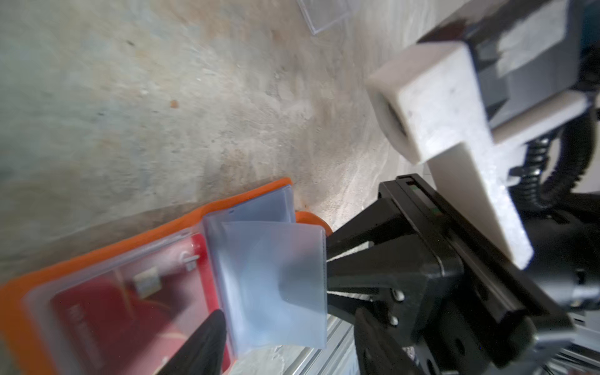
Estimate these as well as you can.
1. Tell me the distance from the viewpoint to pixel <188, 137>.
approx. 0.108 m
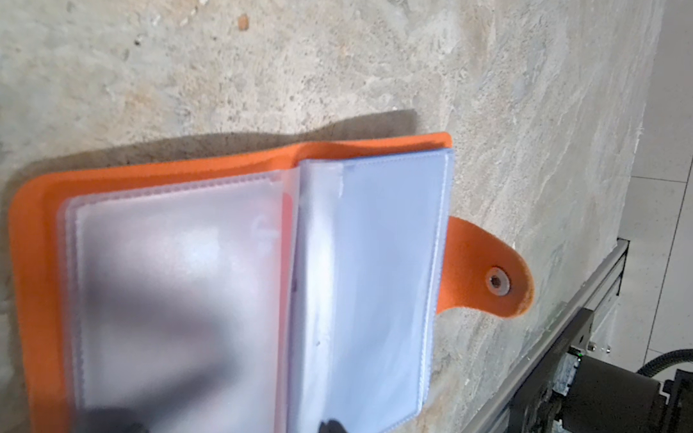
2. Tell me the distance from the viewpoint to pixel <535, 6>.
approx. 0.258 m
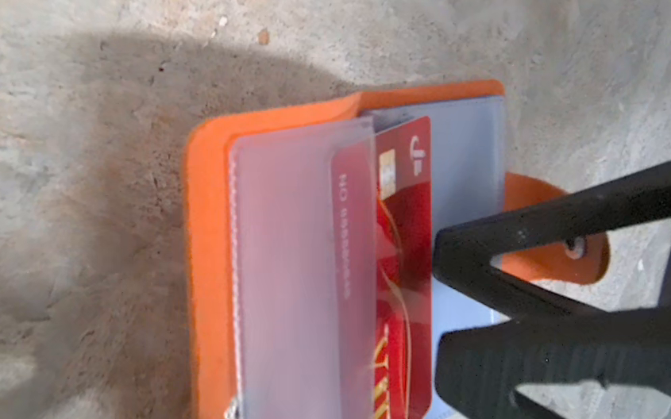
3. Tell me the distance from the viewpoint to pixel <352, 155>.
approx. 0.125 m
